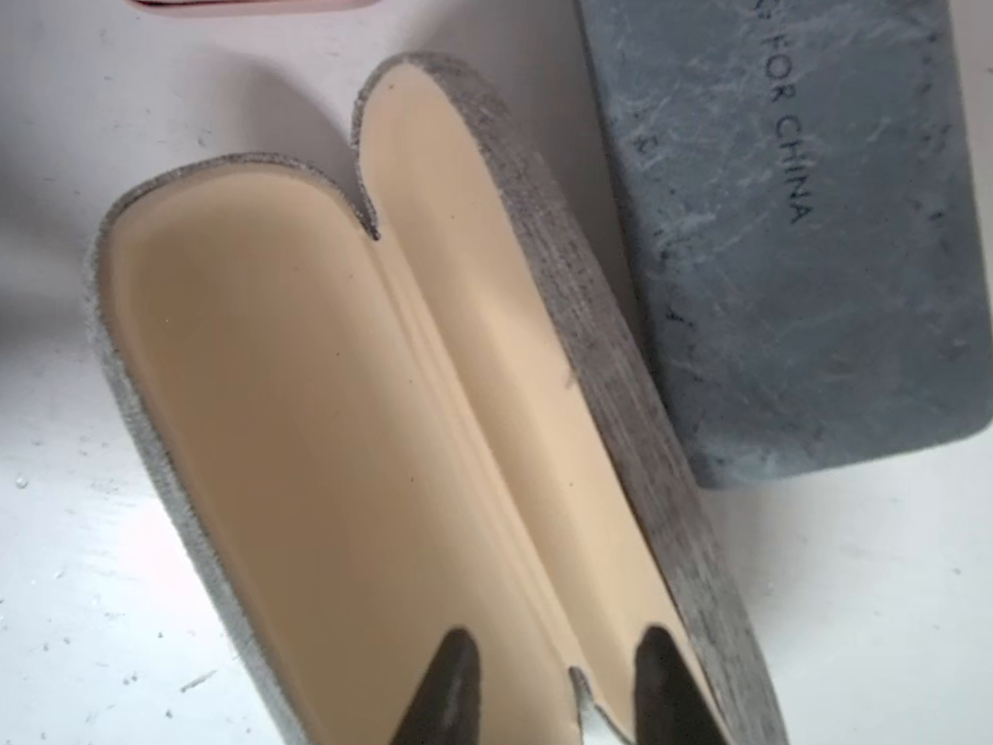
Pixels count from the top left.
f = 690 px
What advance is still needed to bring the fingertips level with the blue-grey case at pixel (762,67), in cm? Leave out the unit. 6.9
Give the lateral move that would center the gripper on the blue-grey case at pixel (762,67). [cm] 3.9 right
Measure how far the blue-grey case at pixel (762,67) sits above or below the gripper's centerline in the wrist view. [cm] 6.2 up
